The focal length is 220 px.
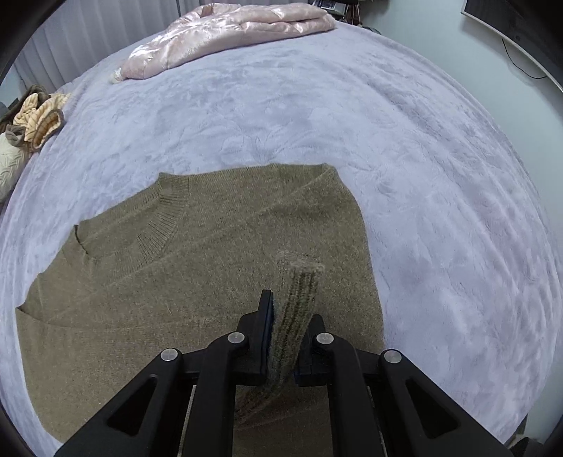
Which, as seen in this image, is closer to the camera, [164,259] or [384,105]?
[164,259]

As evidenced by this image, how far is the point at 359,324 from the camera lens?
12.7 centimetres

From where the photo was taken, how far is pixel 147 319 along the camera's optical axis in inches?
5.03

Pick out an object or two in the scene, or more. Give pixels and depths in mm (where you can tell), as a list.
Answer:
- ribbed cuff (297, 299)
- bed (440, 176): 188 mm

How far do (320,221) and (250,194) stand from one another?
0.059 m

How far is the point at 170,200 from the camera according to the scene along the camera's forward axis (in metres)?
0.167

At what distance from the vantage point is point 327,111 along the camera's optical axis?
21.7 cm

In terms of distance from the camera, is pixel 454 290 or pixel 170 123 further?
pixel 170 123

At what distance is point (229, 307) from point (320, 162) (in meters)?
0.146

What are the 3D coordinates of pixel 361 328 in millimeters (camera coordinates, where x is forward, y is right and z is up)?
(126, 51, -57)

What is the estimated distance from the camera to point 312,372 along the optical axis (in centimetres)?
6.5

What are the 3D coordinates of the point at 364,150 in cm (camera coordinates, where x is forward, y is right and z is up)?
(19.7, 8.3, 9.1)

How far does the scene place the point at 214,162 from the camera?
190 mm

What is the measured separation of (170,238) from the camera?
15.6 centimetres

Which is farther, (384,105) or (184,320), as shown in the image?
(384,105)

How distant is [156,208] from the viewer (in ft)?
0.550

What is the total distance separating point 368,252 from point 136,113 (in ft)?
1.200

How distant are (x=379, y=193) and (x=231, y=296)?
15.0 cm
